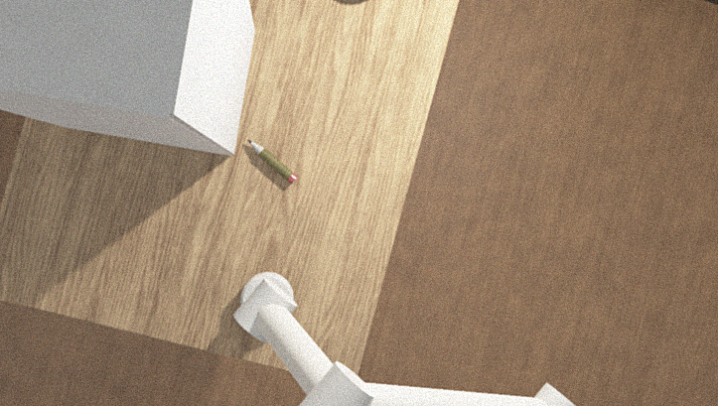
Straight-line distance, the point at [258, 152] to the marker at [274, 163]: 3.0 centimeters.
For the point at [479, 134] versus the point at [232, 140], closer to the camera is the point at [232, 140].
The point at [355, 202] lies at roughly 112.2 centimeters from the camera.
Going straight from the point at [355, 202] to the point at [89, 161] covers 41.9 centimeters.
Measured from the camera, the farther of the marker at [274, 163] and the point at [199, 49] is the marker at [274, 163].
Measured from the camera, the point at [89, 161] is 107.8 centimeters away.
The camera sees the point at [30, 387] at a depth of 196.4 centimeters.
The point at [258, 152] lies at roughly 109.1 centimeters from the camera.
